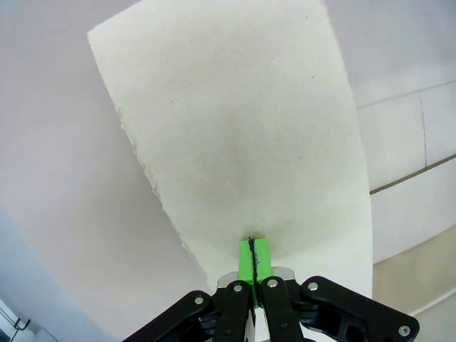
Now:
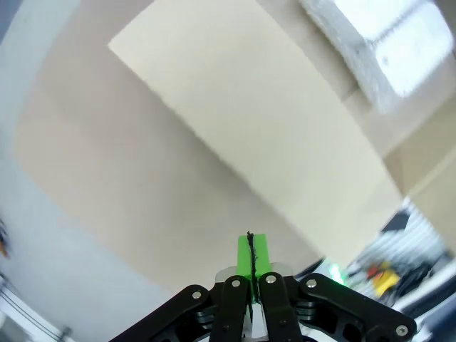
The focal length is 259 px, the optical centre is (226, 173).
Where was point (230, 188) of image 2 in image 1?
[177, 242]
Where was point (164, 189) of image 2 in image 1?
[98, 210]
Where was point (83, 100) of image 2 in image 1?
[39, 60]
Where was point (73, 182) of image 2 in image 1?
[2, 151]
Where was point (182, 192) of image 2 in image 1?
[119, 222]
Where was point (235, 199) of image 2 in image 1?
[178, 254]
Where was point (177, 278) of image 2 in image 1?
[87, 294]
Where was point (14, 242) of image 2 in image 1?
out of view
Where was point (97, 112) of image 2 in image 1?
[50, 83]
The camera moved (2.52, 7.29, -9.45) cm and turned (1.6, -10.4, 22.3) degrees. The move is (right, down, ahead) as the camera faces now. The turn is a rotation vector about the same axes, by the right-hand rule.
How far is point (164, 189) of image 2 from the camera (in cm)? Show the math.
In image 1: (98, 210)
Lens distortion: too large to triangulate
Depth ≈ 40.0 cm
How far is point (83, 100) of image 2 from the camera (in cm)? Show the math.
In image 1: (39, 60)
Lens distortion: too large to triangulate
Depth ≈ 34.3 cm
